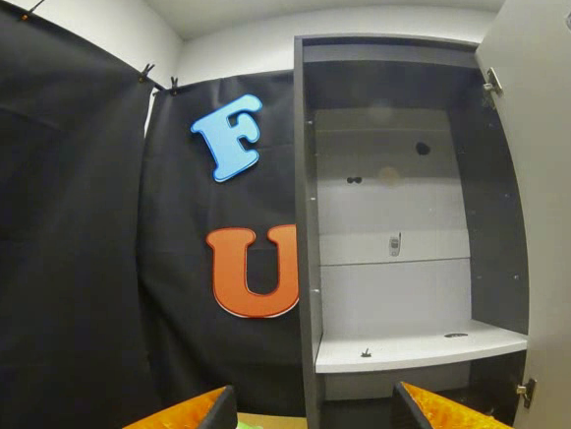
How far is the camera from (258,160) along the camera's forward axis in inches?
40.87

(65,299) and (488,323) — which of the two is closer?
(488,323)

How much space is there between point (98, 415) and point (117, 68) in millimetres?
1361

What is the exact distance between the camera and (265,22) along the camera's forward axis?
183.3cm

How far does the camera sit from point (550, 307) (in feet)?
0.940

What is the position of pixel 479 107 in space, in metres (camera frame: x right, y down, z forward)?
(0.379, -0.262, 0.519)

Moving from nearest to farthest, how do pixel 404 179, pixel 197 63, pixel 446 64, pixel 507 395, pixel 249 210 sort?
1. pixel 507 395
2. pixel 446 64
3. pixel 404 179
4. pixel 249 210
5. pixel 197 63

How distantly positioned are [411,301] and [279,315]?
0.397 metres

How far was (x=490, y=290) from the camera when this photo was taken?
1.686 ft

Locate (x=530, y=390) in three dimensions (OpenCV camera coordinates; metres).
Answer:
(0.351, 0.279, 0.281)

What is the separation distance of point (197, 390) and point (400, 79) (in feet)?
3.794

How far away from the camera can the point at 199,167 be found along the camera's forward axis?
1062 mm

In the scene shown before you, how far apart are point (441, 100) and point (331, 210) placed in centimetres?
41.8

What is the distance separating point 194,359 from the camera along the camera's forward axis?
2.904 ft

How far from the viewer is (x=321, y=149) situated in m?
0.747

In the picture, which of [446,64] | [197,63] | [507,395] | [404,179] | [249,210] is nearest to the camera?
[507,395]

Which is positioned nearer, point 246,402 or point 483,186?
point 483,186

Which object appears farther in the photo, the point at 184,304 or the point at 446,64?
the point at 184,304

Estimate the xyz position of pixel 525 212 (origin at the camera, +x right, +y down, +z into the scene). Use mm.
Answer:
(361, -17, 378)

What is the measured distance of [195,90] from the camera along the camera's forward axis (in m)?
1.205

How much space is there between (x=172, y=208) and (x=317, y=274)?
672mm

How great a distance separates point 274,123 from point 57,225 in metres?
0.806

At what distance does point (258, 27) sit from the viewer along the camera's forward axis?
182.6cm
